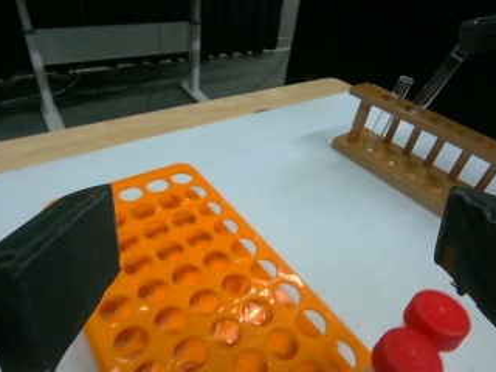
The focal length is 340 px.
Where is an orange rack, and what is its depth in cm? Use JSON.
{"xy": [210, 307], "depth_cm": 19.9}
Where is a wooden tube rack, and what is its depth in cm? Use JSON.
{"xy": [409, 172], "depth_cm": 39.6}
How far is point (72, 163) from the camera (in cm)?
36.1
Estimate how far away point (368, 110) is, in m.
0.405
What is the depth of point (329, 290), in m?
0.272
